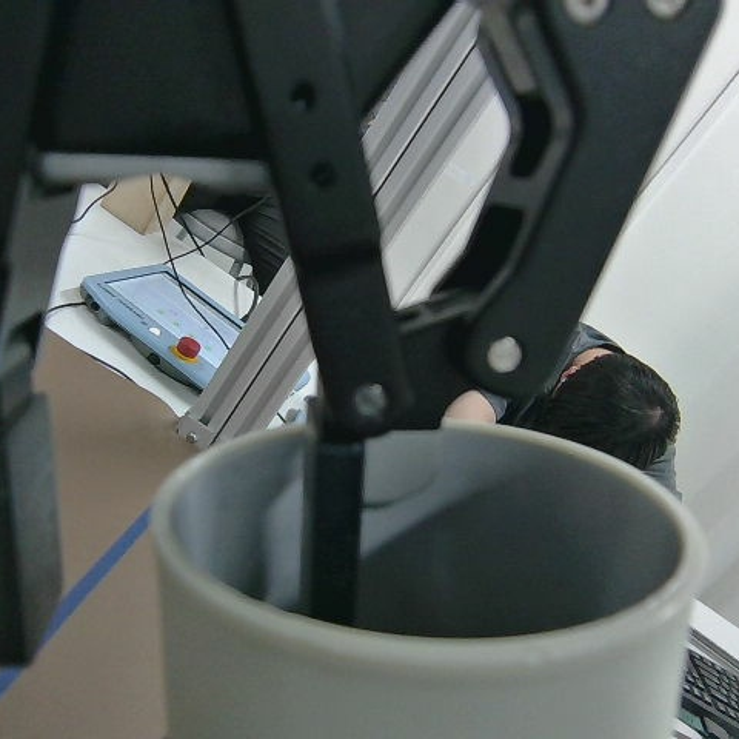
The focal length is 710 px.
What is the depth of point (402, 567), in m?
0.15
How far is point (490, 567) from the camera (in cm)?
14.7
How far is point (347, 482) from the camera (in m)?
0.11
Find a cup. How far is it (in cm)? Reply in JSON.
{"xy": [533, 570], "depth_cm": 14.2}
